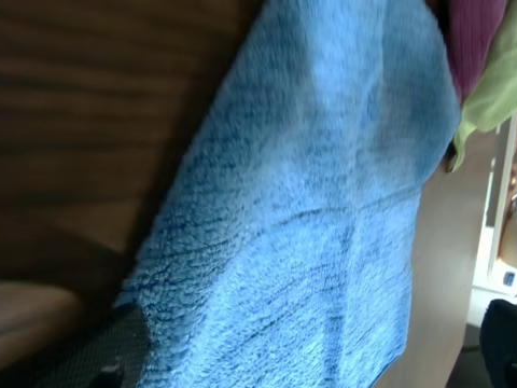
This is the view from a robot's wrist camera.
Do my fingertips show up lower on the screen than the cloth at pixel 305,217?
yes
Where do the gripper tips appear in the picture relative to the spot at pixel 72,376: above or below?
above
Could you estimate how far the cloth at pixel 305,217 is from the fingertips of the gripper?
approx. 3 in
